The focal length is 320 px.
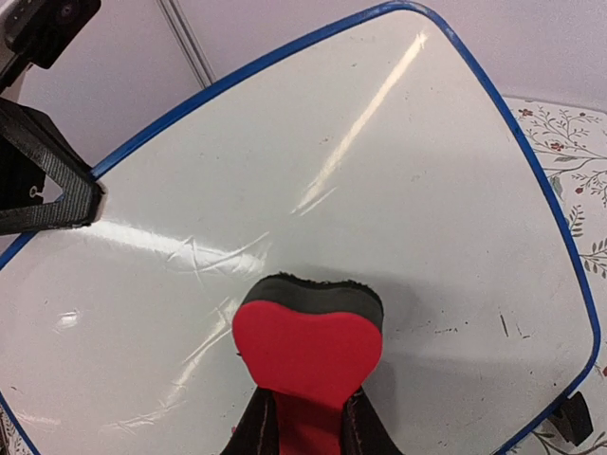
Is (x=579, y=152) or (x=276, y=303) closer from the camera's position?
(x=276, y=303)

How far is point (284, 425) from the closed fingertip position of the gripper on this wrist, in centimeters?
1.4

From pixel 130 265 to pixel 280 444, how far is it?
8.4cm

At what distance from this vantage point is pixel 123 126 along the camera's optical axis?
575 mm

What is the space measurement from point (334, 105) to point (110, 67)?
24.70 inches

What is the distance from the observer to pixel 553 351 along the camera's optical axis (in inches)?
4.87

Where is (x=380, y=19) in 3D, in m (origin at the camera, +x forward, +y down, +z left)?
(0.115, -0.087, -0.032)

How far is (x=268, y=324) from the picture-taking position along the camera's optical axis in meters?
0.075

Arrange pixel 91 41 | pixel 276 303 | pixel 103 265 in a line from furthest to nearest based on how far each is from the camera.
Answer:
1. pixel 91 41
2. pixel 103 265
3. pixel 276 303

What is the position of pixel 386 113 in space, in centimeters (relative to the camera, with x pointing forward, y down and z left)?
(11.5, -4.3, -3.1)

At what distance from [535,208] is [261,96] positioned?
0.127m

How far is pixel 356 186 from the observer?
0.115m

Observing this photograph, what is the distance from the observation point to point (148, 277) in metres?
0.112

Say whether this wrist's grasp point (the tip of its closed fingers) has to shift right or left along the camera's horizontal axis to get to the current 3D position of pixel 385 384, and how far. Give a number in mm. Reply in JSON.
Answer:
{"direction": "right", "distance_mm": 31}

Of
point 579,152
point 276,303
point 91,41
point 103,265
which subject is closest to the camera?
point 276,303

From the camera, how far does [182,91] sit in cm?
66.6

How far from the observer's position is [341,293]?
8.1cm

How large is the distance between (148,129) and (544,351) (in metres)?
0.208

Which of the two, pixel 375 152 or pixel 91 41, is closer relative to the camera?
pixel 375 152

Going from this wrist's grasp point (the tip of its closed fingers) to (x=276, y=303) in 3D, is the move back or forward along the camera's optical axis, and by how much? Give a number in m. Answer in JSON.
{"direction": "back", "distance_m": 0.019}

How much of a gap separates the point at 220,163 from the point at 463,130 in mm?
96

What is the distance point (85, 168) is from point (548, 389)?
0.819 feet

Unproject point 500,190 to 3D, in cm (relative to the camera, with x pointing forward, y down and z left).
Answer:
(11.8, -1.5, -8.2)

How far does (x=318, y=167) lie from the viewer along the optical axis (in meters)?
0.114

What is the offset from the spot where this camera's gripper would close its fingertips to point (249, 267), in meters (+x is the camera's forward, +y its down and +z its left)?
(0.020, -0.037, 0.021)

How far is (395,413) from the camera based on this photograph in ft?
0.391
